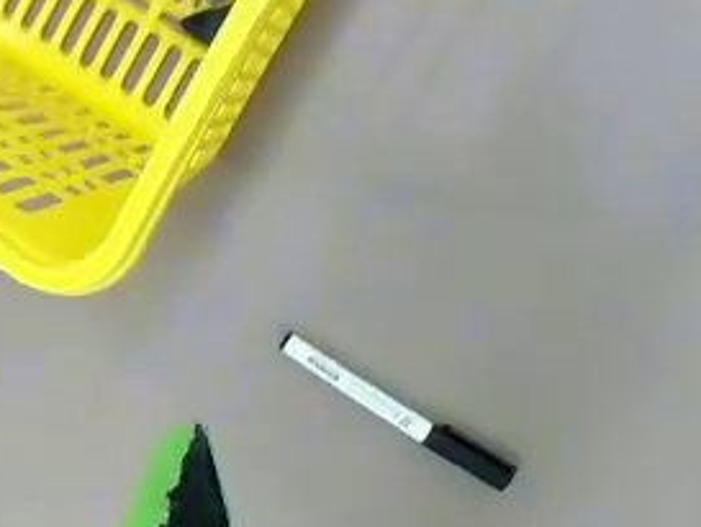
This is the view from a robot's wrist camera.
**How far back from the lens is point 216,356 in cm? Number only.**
48.4

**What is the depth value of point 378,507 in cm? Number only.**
48.4

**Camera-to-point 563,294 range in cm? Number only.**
46.1

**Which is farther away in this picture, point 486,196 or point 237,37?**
point 486,196

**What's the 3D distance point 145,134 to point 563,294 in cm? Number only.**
22.7

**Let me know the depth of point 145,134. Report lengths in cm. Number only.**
46.3

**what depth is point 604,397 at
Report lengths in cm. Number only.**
46.5

